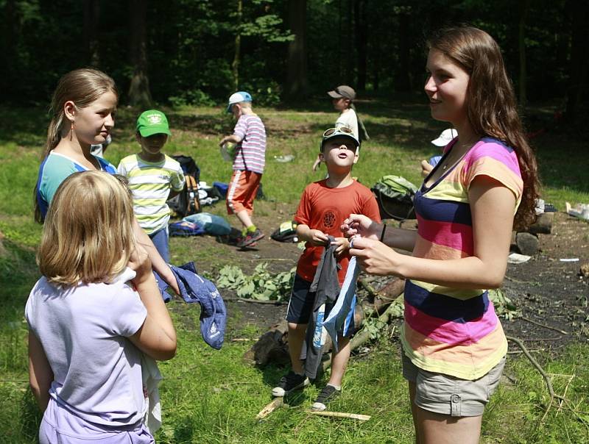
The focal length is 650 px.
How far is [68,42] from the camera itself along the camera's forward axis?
2712cm

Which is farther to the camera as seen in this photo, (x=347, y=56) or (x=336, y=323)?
(x=347, y=56)

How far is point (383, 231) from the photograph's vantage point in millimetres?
2850

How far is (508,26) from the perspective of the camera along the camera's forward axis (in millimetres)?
27250

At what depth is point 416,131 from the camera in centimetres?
2058

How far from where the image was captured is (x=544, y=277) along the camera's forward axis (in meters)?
7.27

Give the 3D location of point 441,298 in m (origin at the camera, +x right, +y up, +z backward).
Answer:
(0.53, -0.28, -2.37)

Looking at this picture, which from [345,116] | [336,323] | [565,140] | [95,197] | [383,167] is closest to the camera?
[95,197]

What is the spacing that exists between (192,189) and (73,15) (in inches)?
867

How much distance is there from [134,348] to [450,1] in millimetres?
29120

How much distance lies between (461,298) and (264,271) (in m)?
4.95

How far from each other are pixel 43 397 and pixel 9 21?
27109 mm

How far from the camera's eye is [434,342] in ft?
7.77

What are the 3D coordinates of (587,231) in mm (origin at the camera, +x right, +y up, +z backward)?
(4100, -139, -9141)

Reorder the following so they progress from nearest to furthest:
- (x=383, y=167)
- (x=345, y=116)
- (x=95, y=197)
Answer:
1. (x=95, y=197)
2. (x=345, y=116)
3. (x=383, y=167)

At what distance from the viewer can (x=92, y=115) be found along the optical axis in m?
3.18

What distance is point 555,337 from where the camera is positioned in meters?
5.45

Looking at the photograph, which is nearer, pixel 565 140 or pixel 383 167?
pixel 383 167

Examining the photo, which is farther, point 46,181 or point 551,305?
point 551,305

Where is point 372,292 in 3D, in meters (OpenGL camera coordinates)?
(0.69, -0.63, -5.83)

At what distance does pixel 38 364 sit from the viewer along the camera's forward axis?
2412 millimetres

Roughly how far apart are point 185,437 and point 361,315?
1.95m

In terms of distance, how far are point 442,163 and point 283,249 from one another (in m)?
6.48
